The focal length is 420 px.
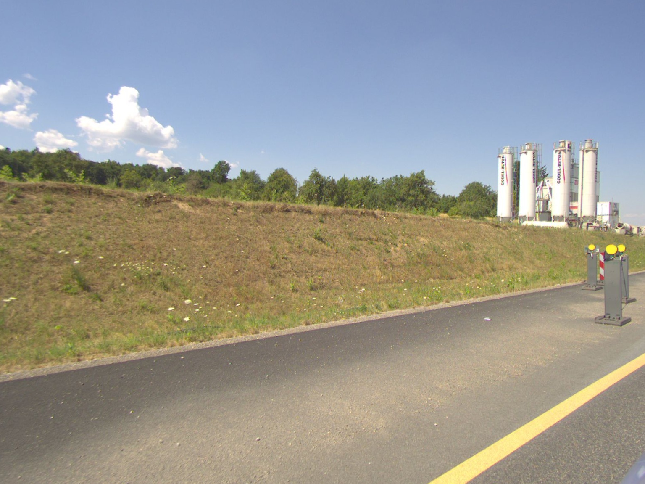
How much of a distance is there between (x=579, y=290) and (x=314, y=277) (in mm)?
8241

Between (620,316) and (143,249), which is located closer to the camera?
(620,316)

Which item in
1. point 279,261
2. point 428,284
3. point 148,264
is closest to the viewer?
point 148,264

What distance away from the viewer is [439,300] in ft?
37.4

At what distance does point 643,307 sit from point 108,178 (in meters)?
14.4

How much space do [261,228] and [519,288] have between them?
9061mm

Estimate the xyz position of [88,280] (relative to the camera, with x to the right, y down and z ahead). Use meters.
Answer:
(-5.12, 0.81, 9.22)

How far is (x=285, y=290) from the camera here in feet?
37.9

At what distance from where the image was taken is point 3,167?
11.9 metres

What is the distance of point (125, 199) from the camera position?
40.1 feet

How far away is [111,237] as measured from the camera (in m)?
10.7

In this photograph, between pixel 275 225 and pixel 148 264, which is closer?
pixel 148 264

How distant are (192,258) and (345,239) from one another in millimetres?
6278

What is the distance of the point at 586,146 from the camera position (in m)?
74.6

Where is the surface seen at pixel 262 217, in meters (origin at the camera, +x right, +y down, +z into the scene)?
(-2.09, -0.82, 14.65)

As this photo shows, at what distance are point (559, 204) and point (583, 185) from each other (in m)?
5.80

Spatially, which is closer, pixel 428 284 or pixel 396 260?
pixel 428 284

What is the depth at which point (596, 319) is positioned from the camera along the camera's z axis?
8.03 metres

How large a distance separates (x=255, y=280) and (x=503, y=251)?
50.0ft

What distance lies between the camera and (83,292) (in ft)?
29.1

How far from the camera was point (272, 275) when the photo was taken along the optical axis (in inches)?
471

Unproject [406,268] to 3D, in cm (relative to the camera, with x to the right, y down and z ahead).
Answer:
(320, 97, 1581)

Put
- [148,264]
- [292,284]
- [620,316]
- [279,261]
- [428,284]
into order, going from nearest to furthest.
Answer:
[620,316]
[148,264]
[292,284]
[279,261]
[428,284]
